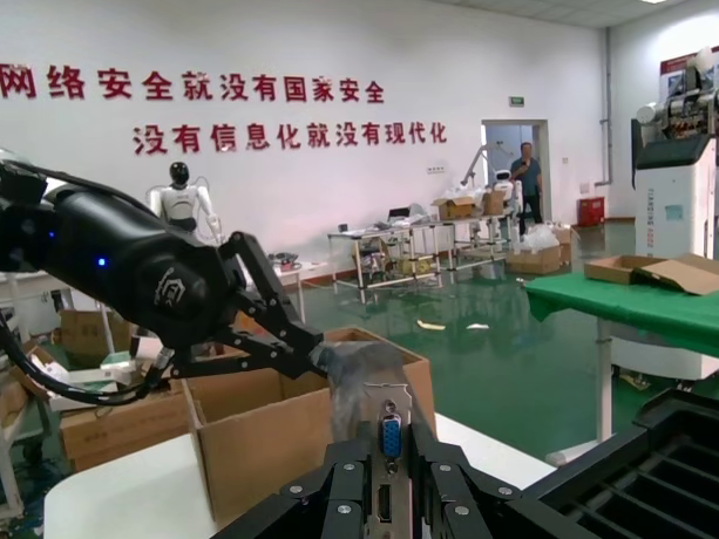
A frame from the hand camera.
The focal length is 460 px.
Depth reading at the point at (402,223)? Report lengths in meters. The point at (402,223) sits about 4.50 metres away.
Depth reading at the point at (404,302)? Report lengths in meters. The point at (404,302) sits about 4.44 metres away.
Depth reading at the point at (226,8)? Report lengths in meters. The point at (226,8) sits about 4.94 metres away.
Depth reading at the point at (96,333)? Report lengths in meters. The point at (96,333) sits about 3.20 metres away.
